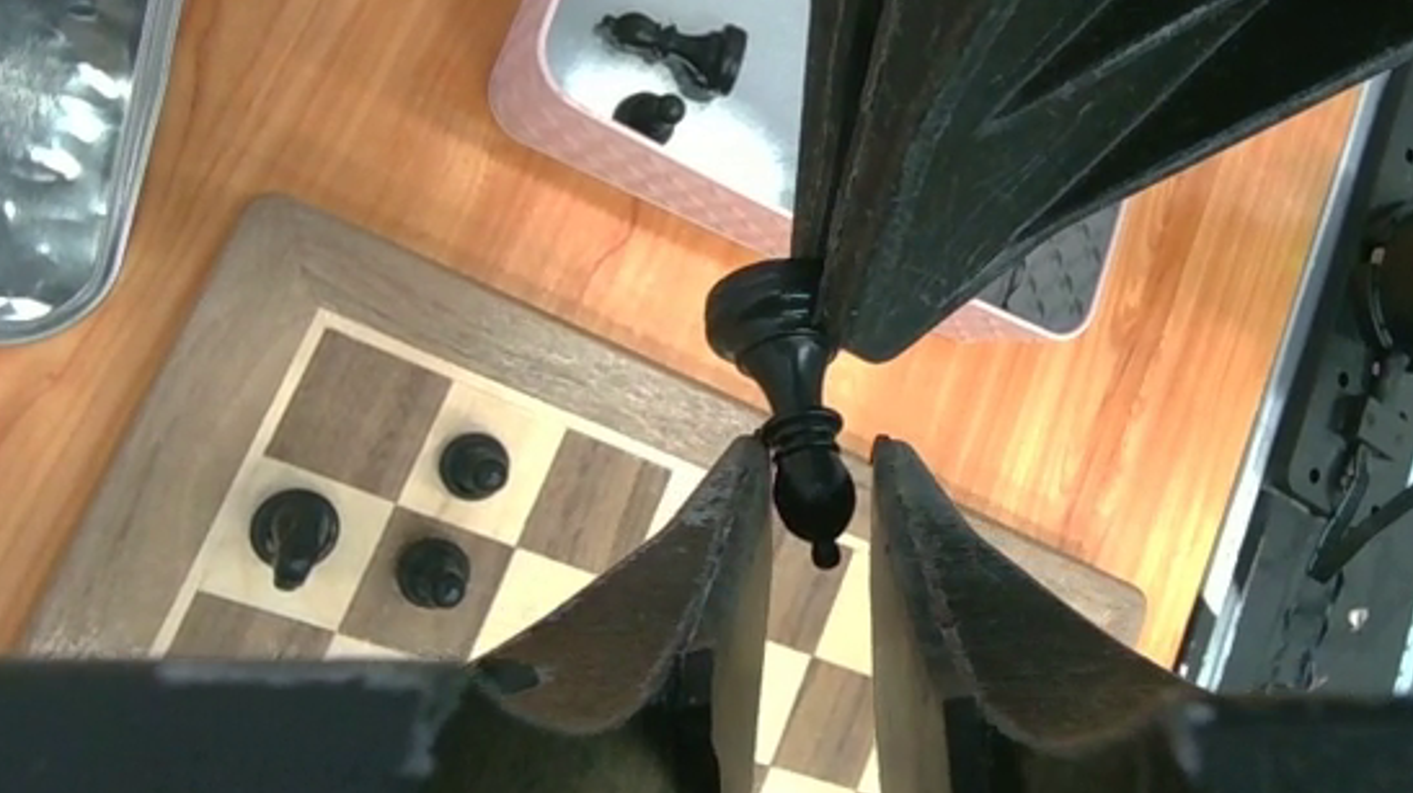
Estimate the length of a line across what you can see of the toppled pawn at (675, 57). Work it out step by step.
Real size ≈ 3.3 cm
Edge pixels: (623, 51), (741, 65)
Size in the image = √((741 − 623)² + (65 − 51)²) = 119 px
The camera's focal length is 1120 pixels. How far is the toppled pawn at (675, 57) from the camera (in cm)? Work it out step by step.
Depth = focal length × real size / size in the image = 1120 × 3.3 / 119 = 31.1 cm
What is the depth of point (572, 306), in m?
0.298
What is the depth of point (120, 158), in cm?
24.5
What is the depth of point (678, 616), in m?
0.086
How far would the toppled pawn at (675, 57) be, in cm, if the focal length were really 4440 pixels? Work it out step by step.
Depth = focal length × real size / size in the image = 4440 × 3.3 / 119 = 123.1 cm
